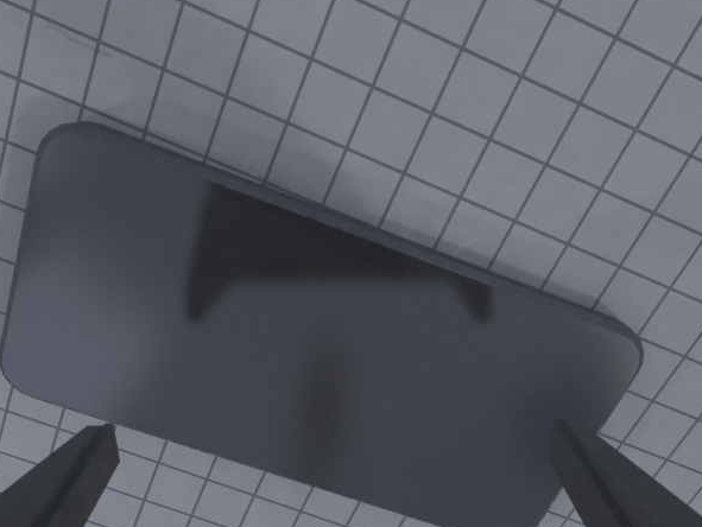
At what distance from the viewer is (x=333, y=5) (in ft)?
0.392

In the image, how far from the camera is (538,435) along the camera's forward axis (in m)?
0.146

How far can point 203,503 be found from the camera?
6.41 inches

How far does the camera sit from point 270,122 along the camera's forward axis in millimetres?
127

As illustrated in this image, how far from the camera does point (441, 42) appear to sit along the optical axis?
0.401 ft

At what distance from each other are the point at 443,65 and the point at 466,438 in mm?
94

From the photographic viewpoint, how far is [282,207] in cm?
12.6

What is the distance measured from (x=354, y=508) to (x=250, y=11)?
13.9 centimetres

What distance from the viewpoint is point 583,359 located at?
0.456ft

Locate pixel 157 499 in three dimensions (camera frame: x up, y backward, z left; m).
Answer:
(-0.071, -0.162, 0.059)

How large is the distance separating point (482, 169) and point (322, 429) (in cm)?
7.8

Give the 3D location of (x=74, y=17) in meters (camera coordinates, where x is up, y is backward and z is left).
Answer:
(0.054, -0.119, 0.061)

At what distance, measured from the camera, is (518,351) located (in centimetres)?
13.8

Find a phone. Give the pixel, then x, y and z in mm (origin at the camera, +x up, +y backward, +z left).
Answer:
(297, 337), at (-19, -136, 13)

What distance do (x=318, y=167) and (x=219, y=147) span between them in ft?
0.079
